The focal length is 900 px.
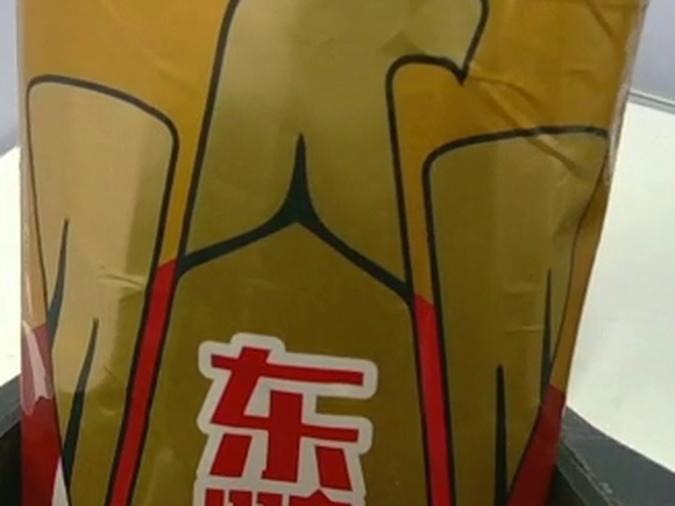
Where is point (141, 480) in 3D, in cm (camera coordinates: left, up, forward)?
(2.0, -2.3, 8.8)

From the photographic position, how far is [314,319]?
0.081m

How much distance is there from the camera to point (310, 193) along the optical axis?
3.08 inches

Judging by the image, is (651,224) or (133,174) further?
(651,224)

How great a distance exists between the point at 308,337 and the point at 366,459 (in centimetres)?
1.4

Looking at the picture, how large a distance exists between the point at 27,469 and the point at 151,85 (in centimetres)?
4.7

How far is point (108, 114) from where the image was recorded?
0.267 feet

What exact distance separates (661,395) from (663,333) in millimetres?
57

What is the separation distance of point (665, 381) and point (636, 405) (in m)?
0.031

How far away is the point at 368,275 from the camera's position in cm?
8.0

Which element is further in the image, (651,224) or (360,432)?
(651,224)

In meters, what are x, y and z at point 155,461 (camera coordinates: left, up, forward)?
(0.018, -0.020, 0.086)

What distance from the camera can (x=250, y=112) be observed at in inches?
3.04

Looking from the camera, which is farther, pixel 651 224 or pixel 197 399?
pixel 651 224

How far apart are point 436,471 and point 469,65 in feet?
0.127

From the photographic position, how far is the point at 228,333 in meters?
0.081

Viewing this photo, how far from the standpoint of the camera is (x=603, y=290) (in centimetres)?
66.1

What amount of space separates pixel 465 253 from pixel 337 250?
0.038 ft

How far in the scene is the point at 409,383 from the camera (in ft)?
0.274

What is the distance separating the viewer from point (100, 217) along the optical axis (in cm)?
8.4

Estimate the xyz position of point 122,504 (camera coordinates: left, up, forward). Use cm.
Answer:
(2.0, -2.4, 8.3)
